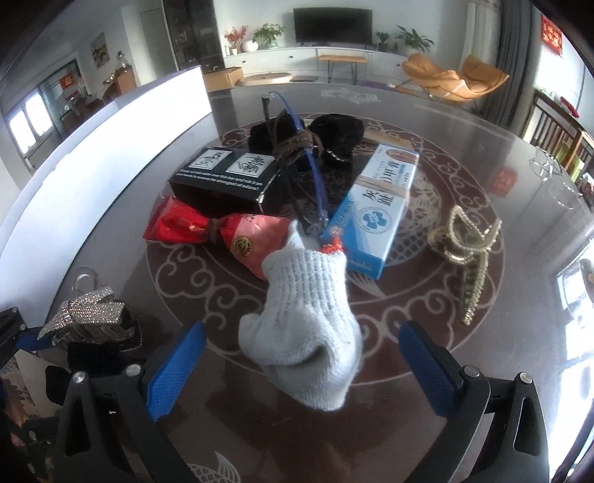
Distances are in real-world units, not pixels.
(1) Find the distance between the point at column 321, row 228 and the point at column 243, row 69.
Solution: Looks like 331.0 centimeters.
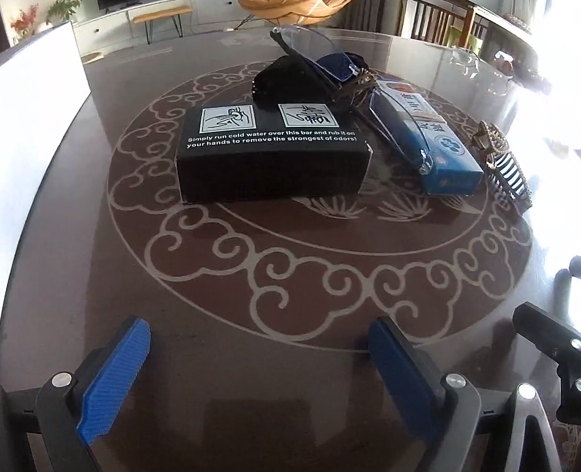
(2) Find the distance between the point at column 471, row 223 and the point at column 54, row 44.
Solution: Looks like 42.0 centimeters.
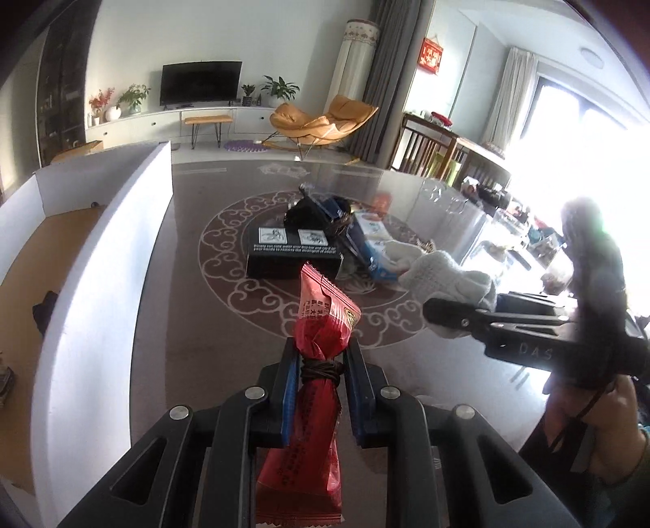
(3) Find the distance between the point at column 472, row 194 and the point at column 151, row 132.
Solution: Looks like 306.4 centimeters.
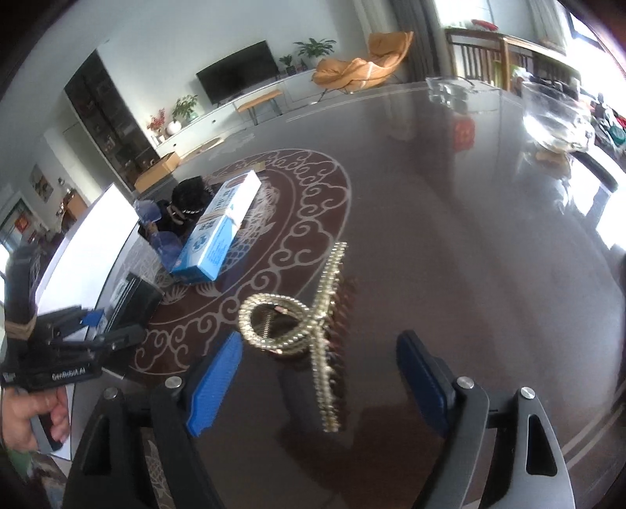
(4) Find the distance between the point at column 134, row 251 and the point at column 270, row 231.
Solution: Looks like 28.4 centimeters.
